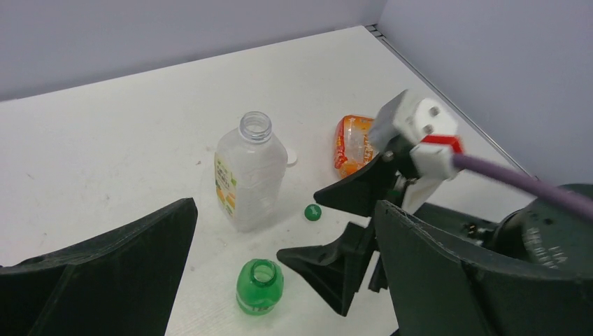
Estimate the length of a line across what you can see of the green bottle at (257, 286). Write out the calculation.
Real size ~ 5.4 cm
Opposite edges: (237, 285), (282, 288)
Size in the image = sqrt((282 - 237)**2 + (288 - 285)**2) = 45 px
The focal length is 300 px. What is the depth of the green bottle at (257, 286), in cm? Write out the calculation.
Depth = focal length * real size / size in the image = 300 * 5.4 / 45 = 36.0 cm
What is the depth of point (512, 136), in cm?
76.8
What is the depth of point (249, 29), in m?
0.748
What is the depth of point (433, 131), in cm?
17.0
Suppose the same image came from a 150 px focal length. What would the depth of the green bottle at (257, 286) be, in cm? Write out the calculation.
Depth = focal length * real size / size in the image = 150 * 5.4 / 45 = 18.0 cm
